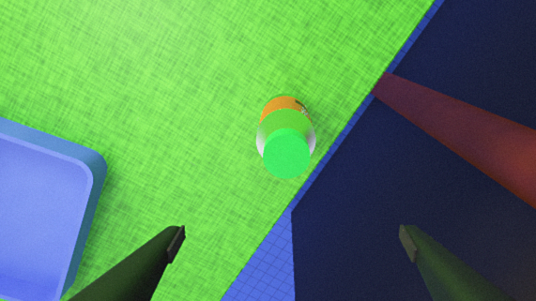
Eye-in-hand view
> How far left or right should I steer the arm to line up with the tray at (44, 210) in cm?
Left: 24.0 cm
> From the camera's perspective on the wrist, up or down to point at the bottle at (285, 136)?
Up
> I need to center on the point at (3, 180). Shift left or right?
Left
